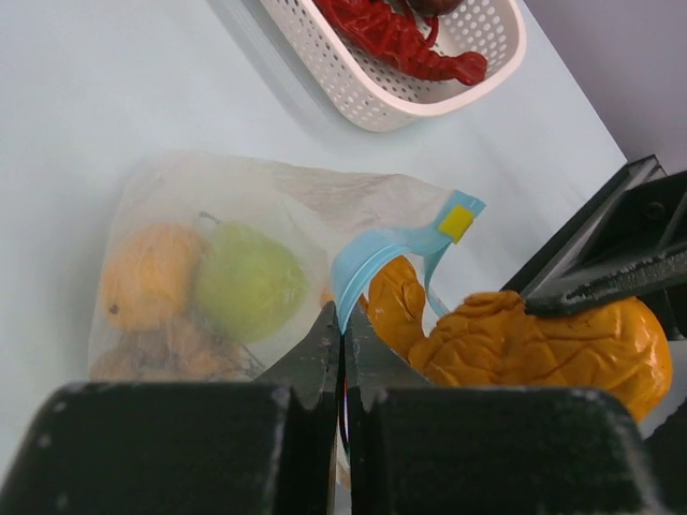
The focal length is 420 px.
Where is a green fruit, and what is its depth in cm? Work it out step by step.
Pixel: (248, 281)
Opposite edges: (201, 263), (297, 311)
Apparent size = sqrt((297 - 201)^2 + (311 - 263)^2) = 107 px
Physical size: about 8.9 cm
Depth = focal length * physical size / apparent size = 420 * 8.9 / 107 = 34.9 cm
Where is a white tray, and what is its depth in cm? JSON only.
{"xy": [408, 107], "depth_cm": 34.9}
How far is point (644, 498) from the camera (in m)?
0.029
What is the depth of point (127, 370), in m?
0.310
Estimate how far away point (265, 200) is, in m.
0.376
